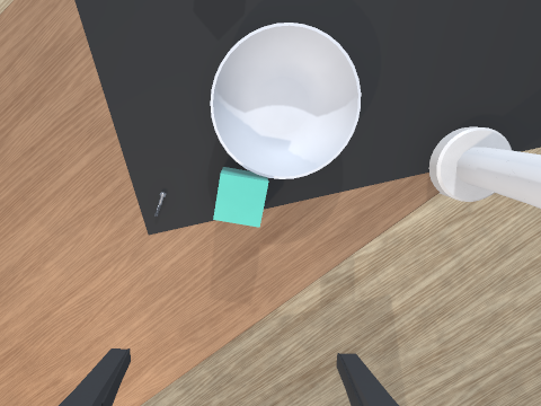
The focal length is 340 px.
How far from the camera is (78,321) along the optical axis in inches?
18.21

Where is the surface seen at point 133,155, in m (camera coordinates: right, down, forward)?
(-0.173, -0.061, 0.414)

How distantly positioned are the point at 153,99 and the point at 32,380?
0.454 meters

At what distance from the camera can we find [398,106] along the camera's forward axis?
42.8 centimetres

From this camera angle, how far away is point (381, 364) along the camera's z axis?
1247 mm

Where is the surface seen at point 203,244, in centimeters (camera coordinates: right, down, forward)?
(-9.1, 5.5, 45.0)

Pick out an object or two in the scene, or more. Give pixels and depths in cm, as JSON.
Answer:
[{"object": "block", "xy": [240, 197], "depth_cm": 38.3}, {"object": "bolt", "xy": [160, 202], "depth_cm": 42.5}, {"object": "bowl", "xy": [285, 100], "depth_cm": 41.1}]

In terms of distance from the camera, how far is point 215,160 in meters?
0.424

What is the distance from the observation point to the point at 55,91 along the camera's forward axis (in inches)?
15.30

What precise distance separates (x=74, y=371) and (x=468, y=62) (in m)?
0.668

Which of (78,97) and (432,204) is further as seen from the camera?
(432,204)

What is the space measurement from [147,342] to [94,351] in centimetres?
8.0

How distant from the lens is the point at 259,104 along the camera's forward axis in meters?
0.409

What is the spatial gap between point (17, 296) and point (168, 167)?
0.939ft

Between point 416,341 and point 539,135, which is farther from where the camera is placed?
point 416,341

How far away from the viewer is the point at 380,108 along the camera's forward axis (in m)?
0.427

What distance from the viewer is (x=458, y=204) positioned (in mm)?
1123
